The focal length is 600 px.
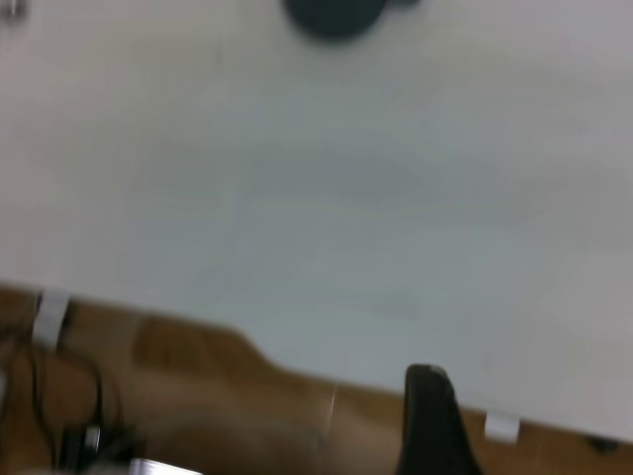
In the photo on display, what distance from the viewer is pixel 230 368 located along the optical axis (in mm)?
661

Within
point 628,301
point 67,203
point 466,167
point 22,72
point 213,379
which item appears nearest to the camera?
point 628,301

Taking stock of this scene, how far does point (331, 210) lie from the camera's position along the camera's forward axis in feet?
1.58

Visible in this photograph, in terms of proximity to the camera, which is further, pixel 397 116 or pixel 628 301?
pixel 397 116

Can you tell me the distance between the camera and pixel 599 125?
1.554 feet

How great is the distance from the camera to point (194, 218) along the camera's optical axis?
0.50 metres

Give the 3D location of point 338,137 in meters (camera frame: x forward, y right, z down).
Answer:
(0.503, 0.023, -0.088)

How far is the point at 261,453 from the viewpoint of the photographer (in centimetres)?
63.1

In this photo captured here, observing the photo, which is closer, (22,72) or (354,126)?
(354,126)

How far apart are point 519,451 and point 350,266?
255 mm

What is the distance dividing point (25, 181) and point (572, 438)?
0.54 m

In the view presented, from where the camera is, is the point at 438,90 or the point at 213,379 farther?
the point at 213,379

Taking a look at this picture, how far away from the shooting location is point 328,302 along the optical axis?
0.46 meters

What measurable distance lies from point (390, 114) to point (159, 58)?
8.65 inches

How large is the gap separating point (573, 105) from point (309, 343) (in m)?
0.28

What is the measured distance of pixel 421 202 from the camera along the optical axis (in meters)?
0.47

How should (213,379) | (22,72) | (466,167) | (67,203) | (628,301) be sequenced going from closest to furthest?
(628,301) < (466,167) < (67,203) < (22,72) < (213,379)

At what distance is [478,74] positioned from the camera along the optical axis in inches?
19.82

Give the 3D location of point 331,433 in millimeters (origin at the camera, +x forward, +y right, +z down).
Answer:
(624, 21, 198)

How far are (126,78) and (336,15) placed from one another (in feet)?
0.65

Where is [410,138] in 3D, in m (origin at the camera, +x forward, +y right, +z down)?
(0.493, 0.082, -0.086)

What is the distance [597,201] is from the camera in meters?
0.45

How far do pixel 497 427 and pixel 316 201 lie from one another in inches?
10.58
